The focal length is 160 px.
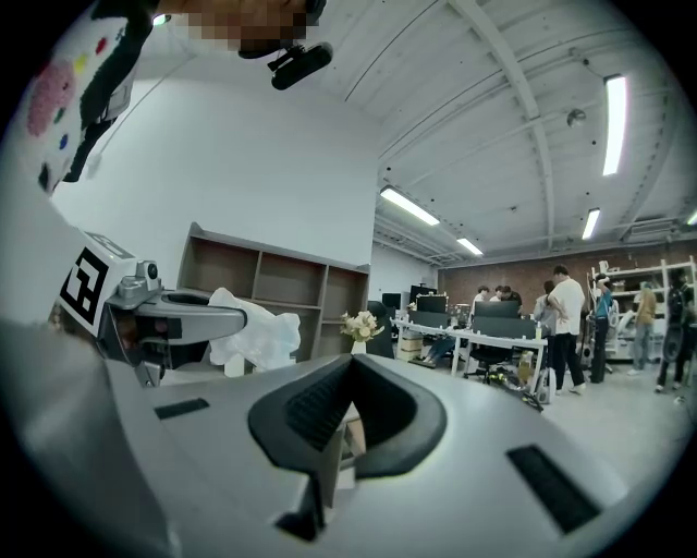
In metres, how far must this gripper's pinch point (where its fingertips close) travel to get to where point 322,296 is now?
0.671

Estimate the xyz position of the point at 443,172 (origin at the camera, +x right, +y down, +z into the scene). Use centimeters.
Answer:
(129.1, -147.1, 190.4)

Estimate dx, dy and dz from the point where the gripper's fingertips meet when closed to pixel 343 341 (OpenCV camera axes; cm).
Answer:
(-4.2, 33.4, 84.7)

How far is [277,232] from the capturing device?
79.0 centimetres

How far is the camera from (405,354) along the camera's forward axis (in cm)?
304.3

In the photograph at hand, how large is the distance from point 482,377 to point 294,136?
3.760 meters

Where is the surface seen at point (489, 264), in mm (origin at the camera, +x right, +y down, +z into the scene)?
(3932, -378, 3888)

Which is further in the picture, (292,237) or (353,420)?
(292,237)

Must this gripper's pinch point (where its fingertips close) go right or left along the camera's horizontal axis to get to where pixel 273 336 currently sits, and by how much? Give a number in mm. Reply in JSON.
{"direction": "left", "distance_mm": 77}

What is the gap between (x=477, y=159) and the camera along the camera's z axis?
1506mm

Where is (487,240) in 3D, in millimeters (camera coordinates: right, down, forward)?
(3535, -971, 3526)

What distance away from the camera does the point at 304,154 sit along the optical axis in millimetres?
878

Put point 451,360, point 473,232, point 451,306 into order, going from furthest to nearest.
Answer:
point 473,232, point 451,360, point 451,306

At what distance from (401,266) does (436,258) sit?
4.372 ft

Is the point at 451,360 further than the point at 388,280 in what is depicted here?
No

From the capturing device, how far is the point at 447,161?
1.696m

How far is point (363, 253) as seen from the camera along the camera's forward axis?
1.074 metres

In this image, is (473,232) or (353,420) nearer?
(353,420)

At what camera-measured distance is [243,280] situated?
2.236ft

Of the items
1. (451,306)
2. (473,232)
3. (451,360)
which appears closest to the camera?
(451,306)

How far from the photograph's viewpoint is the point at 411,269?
5.157 metres

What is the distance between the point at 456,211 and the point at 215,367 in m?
3.828

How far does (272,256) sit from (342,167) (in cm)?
80.3

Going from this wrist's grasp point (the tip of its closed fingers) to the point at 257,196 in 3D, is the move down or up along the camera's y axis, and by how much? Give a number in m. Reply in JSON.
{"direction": "up", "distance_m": 0.472}

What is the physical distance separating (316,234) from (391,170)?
6.269 feet

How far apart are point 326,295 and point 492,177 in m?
2.733

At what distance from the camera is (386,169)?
81.63 inches
